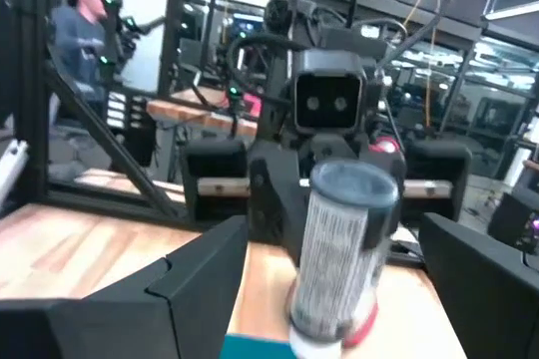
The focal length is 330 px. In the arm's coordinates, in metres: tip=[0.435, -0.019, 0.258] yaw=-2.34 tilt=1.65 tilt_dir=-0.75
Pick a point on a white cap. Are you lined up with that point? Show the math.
White cap: at (306, 345)
Spot straight below the gripper: (342, 232)
Gap right in the image: about 0.001 m
Gap up in the image: about 0.015 m (measured in the arm's xy plane; from this camera angle, the point appears below the landing spot)
Image right, in the arm's axes = (cos(yaw), sin(yaw)) = (cos(-2.34), sin(-2.34)) = (-0.696, -0.718)
Image up, in the arm's axes = (-sin(yaw), cos(yaw)) = (0.718, -0.696)
Move = gap right * image right + gap up * image up = 0.001 * (-0.696, -0.718) + 0.015 * (0.718, -0.696) = (0.010, -0.011) m
Target = tip + move = (0.435, -0.019) + (0.010, -0.011) = (0.445, -0.030) m
Length of the move = sqrt(0.010^2 + (-0.011)^2) = 0.015 m
Lined up (within 0.02 m)? 0.015 < 0.02, so yes
